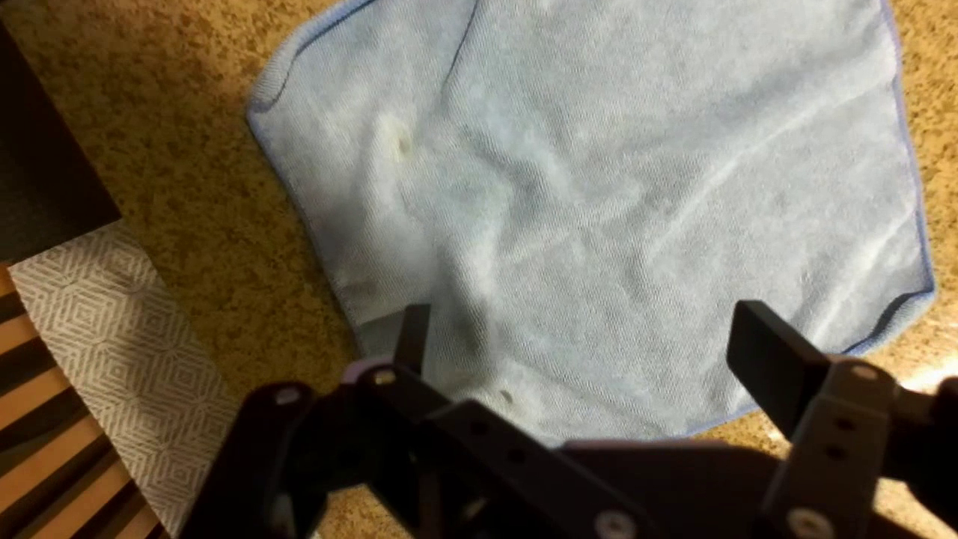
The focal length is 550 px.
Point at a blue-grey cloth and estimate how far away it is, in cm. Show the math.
Pixel: (599, 188)
Edge pixels: (306, 222), (924, 222)
Size in the image = 924 - 306 = 618 px
Real size ≈ 41.7 cm
Distance = focal length * real size / size in the image = 550 * 41.7 / 618 = 37.1 cm
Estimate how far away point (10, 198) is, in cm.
55.8
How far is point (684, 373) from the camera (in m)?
0.400
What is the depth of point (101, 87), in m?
0.342
